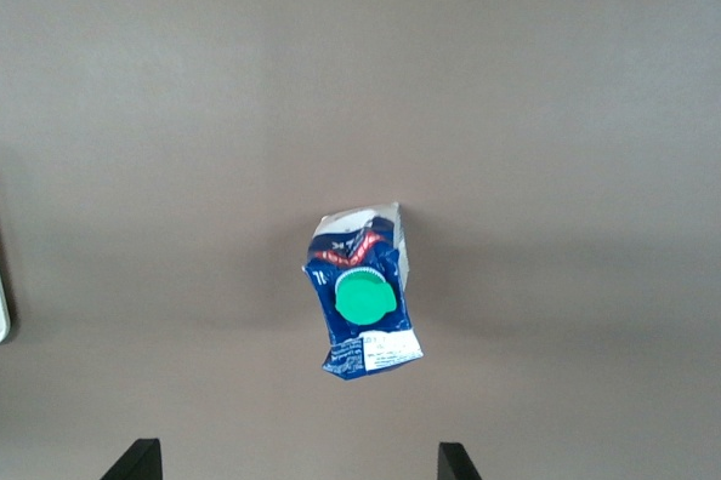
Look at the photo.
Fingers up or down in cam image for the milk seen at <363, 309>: Up.
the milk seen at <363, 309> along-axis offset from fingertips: 0.108 metres.
